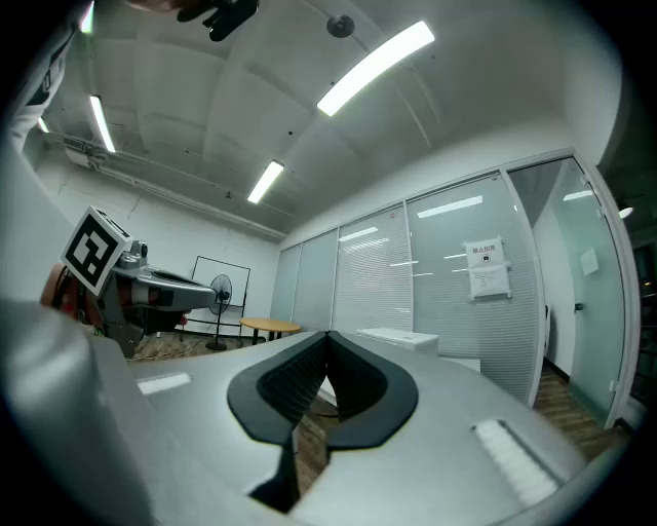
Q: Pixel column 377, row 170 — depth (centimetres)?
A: 204.9 centimetres
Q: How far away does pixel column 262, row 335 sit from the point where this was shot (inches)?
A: 130.1 inches
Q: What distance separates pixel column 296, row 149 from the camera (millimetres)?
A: 2366 millimetres
